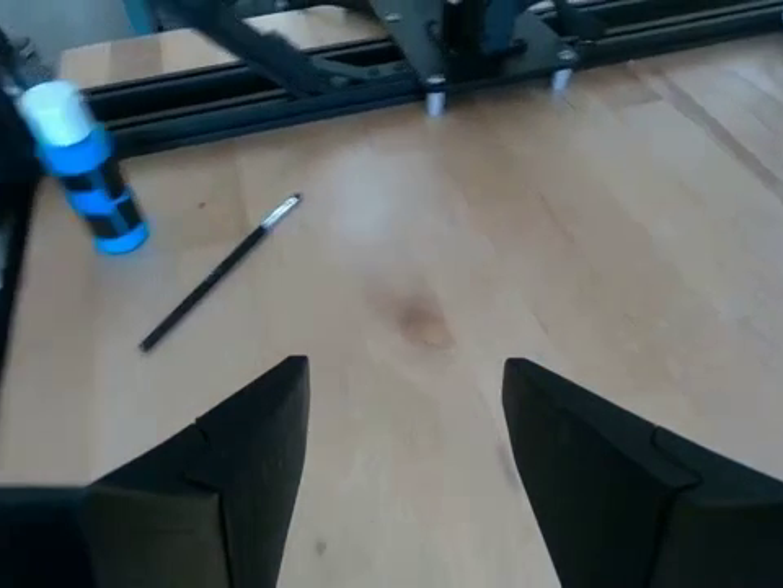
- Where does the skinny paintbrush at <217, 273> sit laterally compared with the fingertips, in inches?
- Left: 3.8 inches.
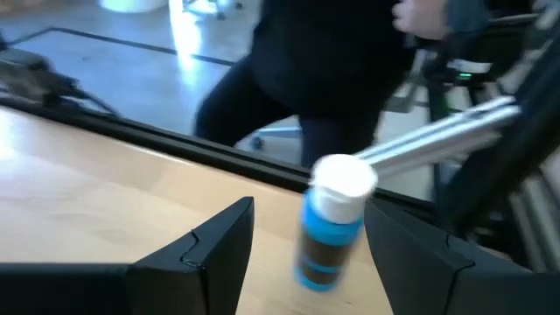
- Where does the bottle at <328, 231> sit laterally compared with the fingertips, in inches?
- Right: 0.5 inches.
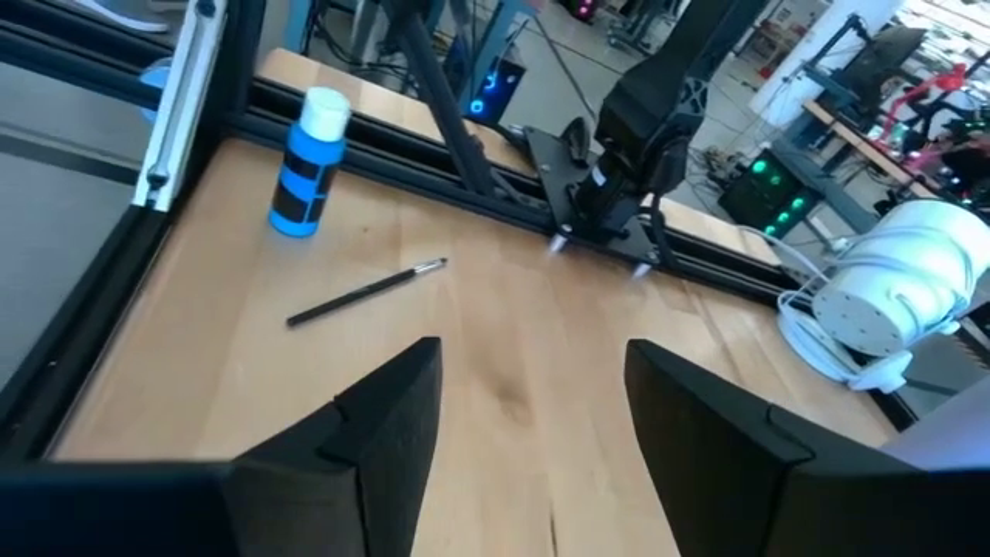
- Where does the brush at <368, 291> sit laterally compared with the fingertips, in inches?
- Left: 3.7 inches.
